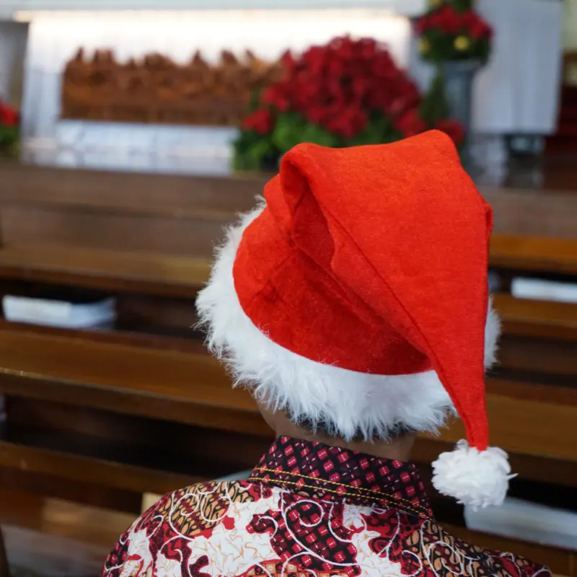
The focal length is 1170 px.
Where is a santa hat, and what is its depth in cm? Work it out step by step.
Position in the image: (368, 301)
Edges: (293, 148), (469, 503)
Apparent size = sqrt((469 - 293)^2 + (503 - 148)^2) = 396 px
Actual size: about 34.1 cm
Distance from the camera = focal length * actual size / apparent size = 1170 * 34.1 / 396 = 100.8 cm
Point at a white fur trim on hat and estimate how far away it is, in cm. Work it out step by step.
Position in the image: (311, 377)
Edges: (197, 306), (437, 429)
Apparent size = sqrt((437 - 197)^2 + (429 - 306)^2) = 270 px
Actual size: about 24.5 cm
Distance from the camera = focal length * actual size / apparent size = 1170 * 24.5 / 270 = 106.2 cm
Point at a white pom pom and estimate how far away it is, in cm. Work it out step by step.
Position in the image: (473, 475)
Edges: (433, 469), (513, 477)
Apparent size = sqrt((513 - 433)^2 + (477 - 469)^2) = 80 px
Actual size: about 6.6 cm
Distance from the camera = focal length * actual size / apparent size = 1170 * 6.6 / 80 = 96.5 cm
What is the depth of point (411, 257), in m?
0.97
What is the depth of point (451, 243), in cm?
97.7
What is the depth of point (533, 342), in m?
1.55
